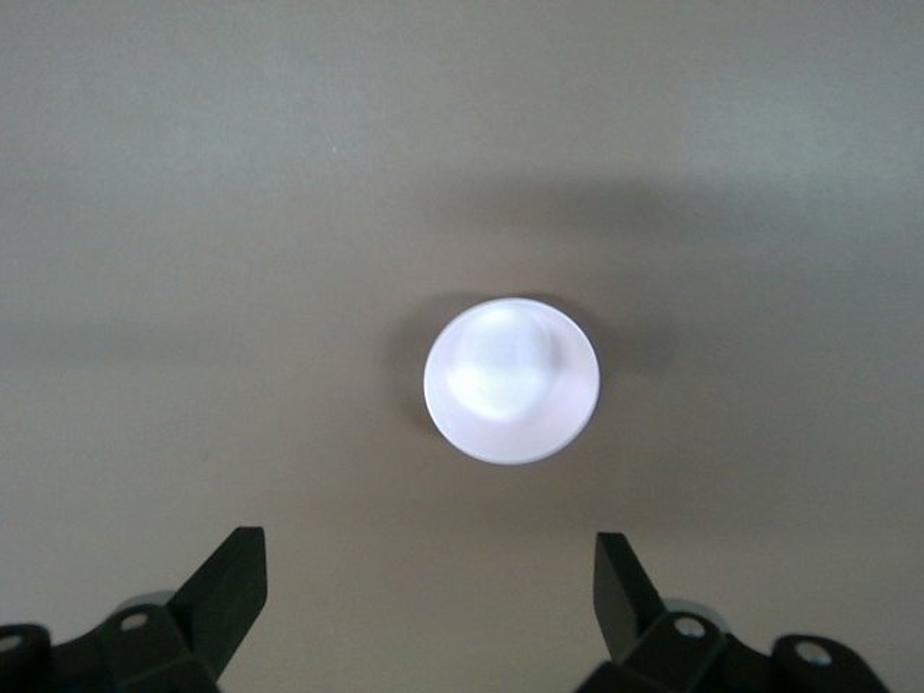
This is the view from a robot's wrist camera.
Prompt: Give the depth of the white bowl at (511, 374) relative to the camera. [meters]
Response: I'd estimate 0.416 m.

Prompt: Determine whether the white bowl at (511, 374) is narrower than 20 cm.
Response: yes

